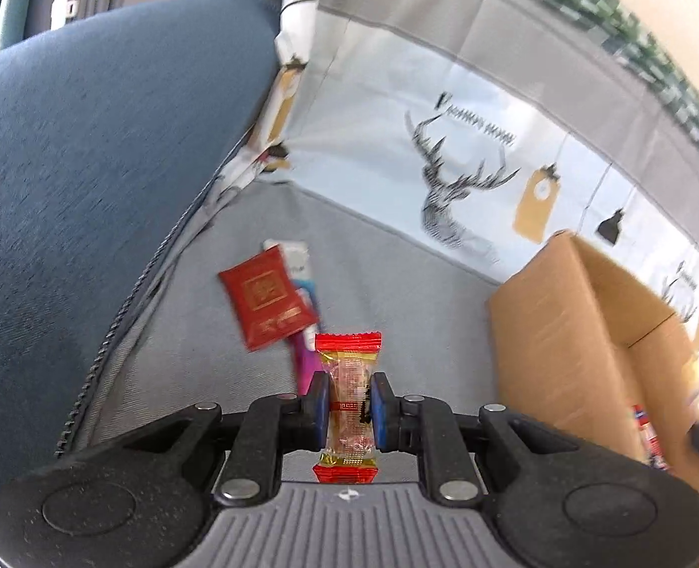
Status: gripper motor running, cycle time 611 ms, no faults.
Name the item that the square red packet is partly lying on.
a pink and blue packet

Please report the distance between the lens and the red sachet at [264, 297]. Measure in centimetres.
29 centimeters.

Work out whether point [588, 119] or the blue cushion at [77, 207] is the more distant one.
Point [588, 119].

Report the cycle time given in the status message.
611 ms

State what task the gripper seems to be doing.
putting small packets into a box

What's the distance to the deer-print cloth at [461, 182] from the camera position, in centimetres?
51 centimeters.

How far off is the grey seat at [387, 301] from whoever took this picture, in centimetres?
36 centimeters.

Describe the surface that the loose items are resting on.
grey fabric, like a sofa seat

